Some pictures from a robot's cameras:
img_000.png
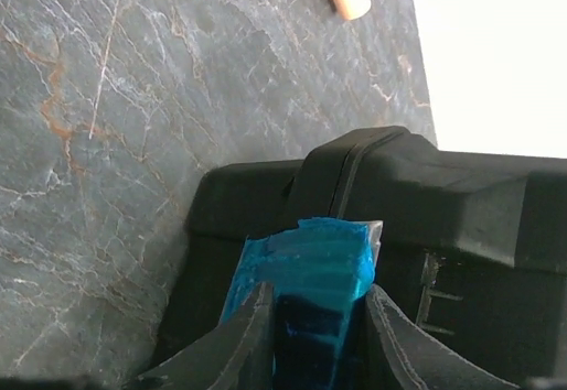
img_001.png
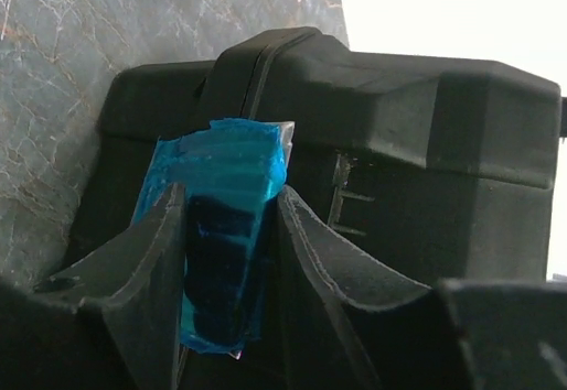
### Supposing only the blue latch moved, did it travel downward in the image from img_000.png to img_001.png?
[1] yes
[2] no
[2]

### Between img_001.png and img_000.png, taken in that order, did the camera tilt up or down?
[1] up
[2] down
[1]

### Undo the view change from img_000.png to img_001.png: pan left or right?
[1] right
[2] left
[2]

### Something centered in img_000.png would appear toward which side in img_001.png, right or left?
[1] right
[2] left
[2]

